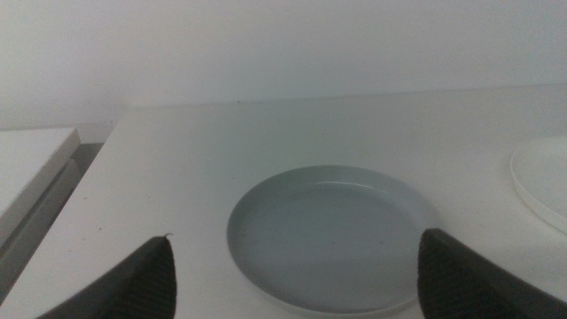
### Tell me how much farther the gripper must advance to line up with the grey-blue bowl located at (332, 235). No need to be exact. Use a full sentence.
Depth-wise, along the approach, the grey-blue bowl located at (332, 235) lies in front of the fingers by 21 centimetres.

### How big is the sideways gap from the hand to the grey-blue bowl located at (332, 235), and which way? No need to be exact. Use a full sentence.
The left/right gap between the gripper fingers and the grey-blue bowl located at (332, 235) measures 4 centimetres right.

